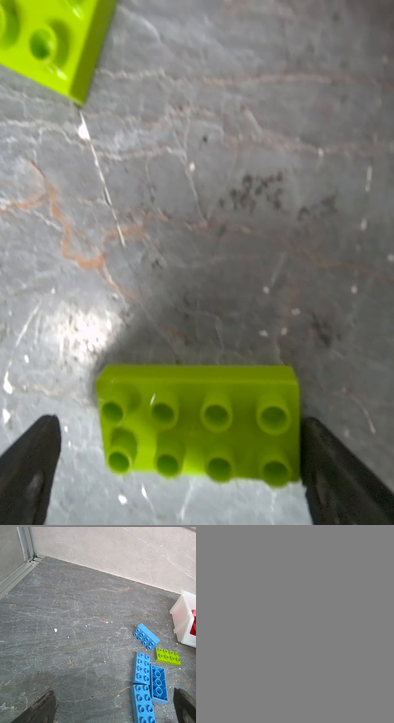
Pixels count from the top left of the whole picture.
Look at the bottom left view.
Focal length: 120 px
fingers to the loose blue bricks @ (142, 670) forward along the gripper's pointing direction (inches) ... 5
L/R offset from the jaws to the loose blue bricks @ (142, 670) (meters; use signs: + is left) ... -0.06
